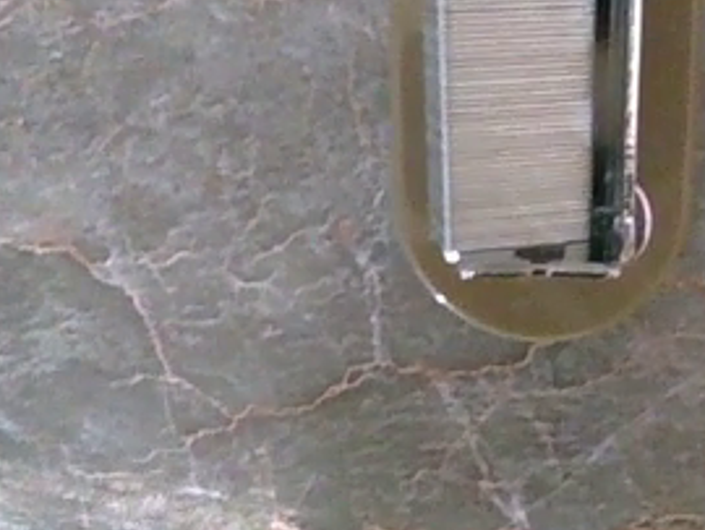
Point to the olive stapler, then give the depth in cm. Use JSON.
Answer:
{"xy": [544, 293], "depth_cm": 9.3}

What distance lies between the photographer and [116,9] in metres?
0.104

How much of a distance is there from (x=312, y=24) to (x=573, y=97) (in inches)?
1.23

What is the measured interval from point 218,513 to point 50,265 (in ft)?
0.105

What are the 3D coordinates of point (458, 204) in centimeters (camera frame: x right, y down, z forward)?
(0.9, -0.5, 8.4)

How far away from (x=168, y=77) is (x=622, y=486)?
62 millimetres

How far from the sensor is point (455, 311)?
10.3cm

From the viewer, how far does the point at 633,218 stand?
0.275 ft

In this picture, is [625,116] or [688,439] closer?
[625,116]

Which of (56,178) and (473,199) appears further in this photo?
(56,178)

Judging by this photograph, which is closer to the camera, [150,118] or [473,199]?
[473,199]

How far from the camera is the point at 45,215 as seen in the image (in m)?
0.111

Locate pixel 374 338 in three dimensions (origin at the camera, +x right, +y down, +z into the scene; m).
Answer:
(0.002, 0.008, 0.106)

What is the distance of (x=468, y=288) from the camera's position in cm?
9.5

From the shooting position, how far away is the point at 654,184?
0.280 ft

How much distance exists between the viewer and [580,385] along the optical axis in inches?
4.04

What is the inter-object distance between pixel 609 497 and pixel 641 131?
0.042 meters

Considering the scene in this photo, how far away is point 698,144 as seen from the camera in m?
0.095
